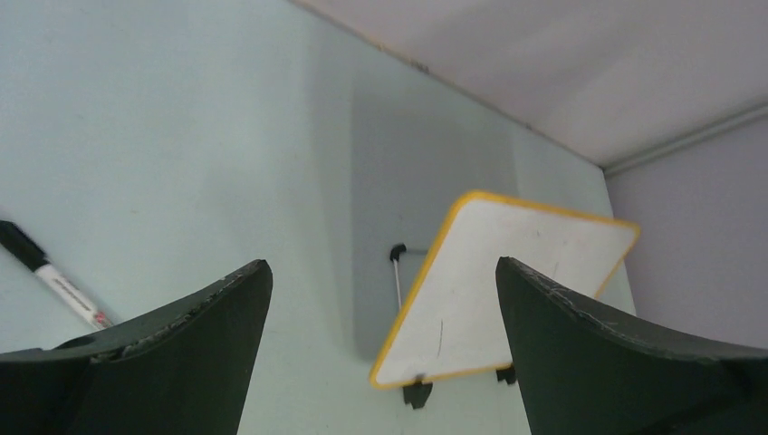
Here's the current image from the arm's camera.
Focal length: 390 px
Query: The marker located at 17,242 should sit in the middle of the final image. Trimming is not allowed, only adding canvas: which side, right or left?
Result: Left
Query: Moving the marker located at 17,242 which way, right or left, would make it more off-centre in the picture?
Result: Left
